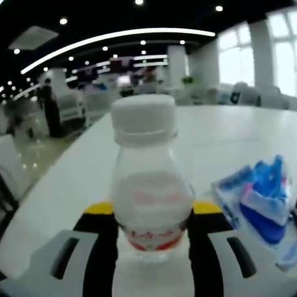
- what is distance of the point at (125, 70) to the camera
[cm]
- Maybe 267.8 centimeters.
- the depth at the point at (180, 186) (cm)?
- That's 7.4 centimeters.
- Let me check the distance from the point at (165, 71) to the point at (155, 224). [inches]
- That's roughly 238.7 inches.
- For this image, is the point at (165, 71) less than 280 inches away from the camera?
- yes
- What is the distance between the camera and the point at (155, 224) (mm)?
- 71 millimeters, roughly.
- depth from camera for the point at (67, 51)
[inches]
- Approximately 129.1 inches.
